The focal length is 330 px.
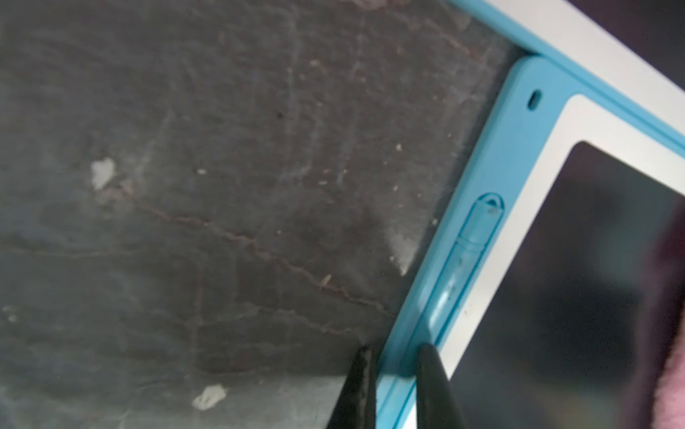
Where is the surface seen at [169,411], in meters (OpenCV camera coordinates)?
(-0.041, 0.044, 0.092)

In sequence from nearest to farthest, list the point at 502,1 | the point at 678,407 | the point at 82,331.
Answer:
the point at 502,1, the point at 82,331, the point at 678,407

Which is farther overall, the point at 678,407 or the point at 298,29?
the point at 678,407

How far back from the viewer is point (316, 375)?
0.094 m

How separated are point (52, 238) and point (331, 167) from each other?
53 millimetres

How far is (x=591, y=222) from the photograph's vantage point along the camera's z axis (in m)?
0.084

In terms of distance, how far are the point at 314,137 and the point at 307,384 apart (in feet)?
0.207

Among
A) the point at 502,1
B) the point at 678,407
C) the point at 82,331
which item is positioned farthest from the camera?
the point at 678,407

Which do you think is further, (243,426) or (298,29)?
(243,426)

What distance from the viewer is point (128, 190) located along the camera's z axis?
0.069m

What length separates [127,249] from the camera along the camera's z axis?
74 mm

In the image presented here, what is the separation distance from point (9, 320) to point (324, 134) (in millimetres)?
70

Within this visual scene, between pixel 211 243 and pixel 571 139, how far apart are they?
3.44 inches

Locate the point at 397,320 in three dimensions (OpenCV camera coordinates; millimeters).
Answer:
(16, 26, 90)

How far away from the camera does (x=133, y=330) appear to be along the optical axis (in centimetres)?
8.1

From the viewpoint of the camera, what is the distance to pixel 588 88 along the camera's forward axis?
6.8cm

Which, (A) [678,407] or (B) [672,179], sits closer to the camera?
(B) [672,179]

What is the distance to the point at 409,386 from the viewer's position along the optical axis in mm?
96

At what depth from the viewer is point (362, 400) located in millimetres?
77

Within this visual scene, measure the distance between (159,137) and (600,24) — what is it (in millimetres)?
96

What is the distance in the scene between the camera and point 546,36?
6.3 centimetres

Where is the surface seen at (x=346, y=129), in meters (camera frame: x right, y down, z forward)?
(0.001, -0.017, 0.068)

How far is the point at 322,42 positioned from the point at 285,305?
56 mm
